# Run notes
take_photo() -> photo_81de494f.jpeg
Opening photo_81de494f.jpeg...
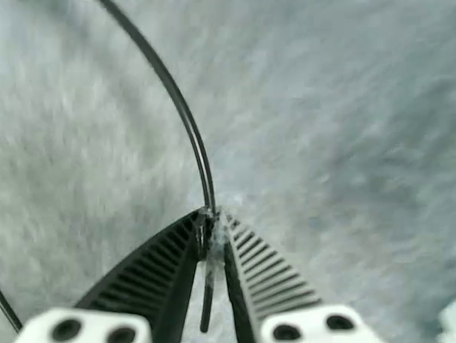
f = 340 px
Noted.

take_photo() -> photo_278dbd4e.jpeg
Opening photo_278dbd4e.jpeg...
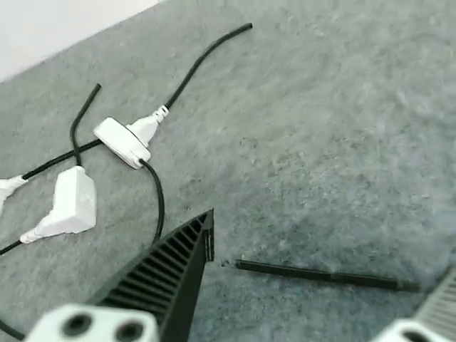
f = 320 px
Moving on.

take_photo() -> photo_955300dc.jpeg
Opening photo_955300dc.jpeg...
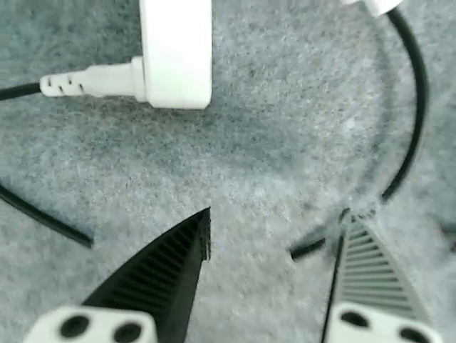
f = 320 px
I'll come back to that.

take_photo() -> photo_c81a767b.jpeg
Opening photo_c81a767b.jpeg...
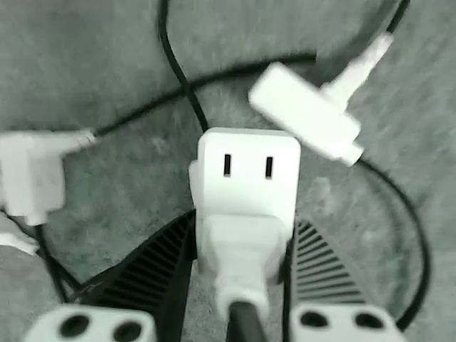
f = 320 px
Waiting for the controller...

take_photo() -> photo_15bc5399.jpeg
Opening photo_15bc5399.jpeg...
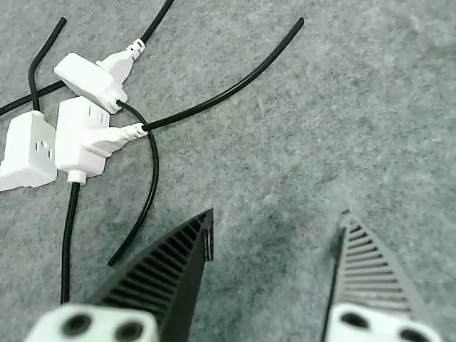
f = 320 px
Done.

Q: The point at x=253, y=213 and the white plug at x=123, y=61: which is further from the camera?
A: The white plug at x=123, y=61
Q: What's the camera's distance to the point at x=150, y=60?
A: 24.4 cm
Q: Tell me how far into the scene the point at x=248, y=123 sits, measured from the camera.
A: 19.2 cm
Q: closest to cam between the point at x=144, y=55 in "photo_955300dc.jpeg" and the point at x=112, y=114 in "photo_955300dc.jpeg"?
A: The point at x=144, y=55 in "photo_955300dc.jpeg"
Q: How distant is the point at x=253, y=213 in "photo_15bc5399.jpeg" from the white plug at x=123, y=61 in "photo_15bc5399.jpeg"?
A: 15.5 cm
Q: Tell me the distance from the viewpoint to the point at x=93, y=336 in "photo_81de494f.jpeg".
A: 6.9 cm
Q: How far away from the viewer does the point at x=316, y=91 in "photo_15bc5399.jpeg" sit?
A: 18.5 cm
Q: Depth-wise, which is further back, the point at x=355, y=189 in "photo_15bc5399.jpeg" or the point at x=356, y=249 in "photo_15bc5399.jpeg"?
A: The point at x=355, y=189 in "photo_15bc5399.jpeg"
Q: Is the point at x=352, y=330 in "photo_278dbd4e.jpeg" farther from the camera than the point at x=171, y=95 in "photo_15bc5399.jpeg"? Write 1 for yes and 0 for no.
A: 0
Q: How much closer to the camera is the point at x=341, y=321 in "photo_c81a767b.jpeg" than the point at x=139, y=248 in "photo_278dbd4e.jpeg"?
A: 16.4 cm
